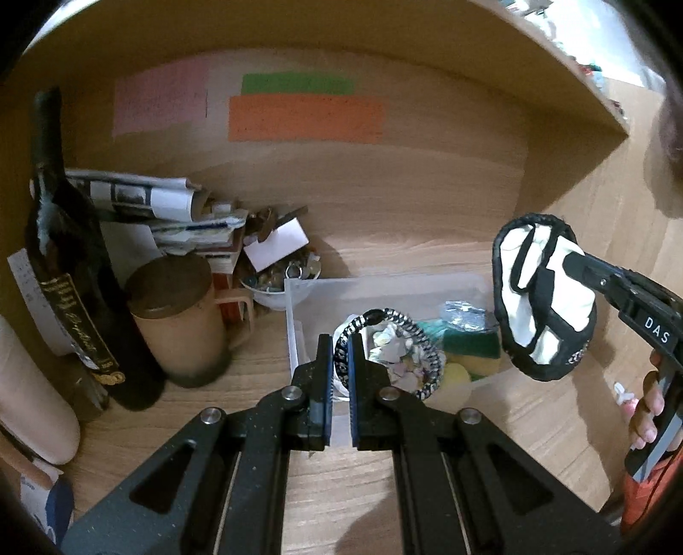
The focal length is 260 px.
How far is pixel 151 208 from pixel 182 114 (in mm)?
158

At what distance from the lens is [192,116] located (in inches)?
9.59

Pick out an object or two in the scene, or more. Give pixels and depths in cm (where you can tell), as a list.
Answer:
- dark wine bottle [64,255]
- tan lidded mug [179,320]: 17.8 cm
- clear plastic bin [295,324]
- green-and-yellow sponge [471,351]: 22.8 cm

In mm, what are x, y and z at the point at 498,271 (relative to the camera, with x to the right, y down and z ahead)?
(111, -4, 163)

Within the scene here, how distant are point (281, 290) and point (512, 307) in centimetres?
23.7

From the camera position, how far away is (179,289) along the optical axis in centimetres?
18.7

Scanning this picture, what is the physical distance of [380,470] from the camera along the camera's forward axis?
0.578 feet

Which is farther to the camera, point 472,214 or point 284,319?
point 472,214

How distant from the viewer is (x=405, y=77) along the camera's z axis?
0.28 m

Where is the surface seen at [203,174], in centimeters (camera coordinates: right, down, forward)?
(-18.0, -13.3, 29.0)

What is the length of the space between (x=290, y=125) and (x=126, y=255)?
0.793 ft

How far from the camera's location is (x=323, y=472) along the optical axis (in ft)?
0.57

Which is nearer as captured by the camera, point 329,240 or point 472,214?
point 329,240

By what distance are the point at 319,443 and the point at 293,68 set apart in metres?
0.36

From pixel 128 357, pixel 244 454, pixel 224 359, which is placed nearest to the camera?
pixel 244 454

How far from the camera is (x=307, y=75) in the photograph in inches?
10.00

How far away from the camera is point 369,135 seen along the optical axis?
31.8cm

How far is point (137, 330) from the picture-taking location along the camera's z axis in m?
0.18
